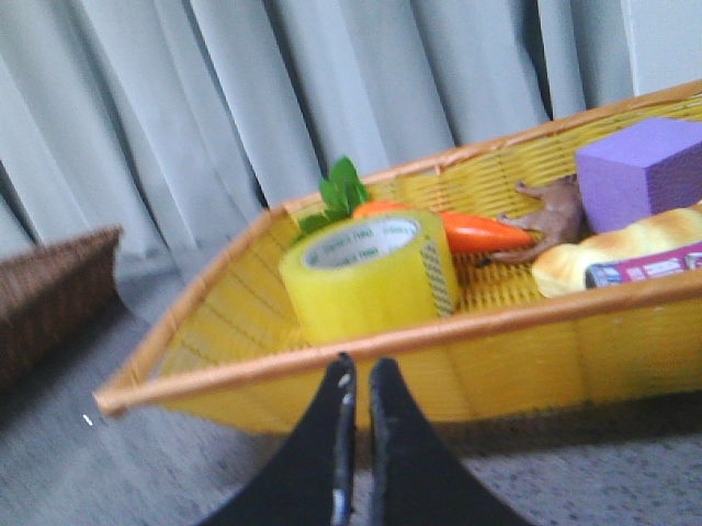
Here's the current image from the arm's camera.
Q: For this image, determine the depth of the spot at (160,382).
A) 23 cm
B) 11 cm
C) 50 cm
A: A
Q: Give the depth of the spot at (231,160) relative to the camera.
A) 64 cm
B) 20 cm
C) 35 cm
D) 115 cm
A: A
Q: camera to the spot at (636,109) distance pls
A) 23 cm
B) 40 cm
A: B
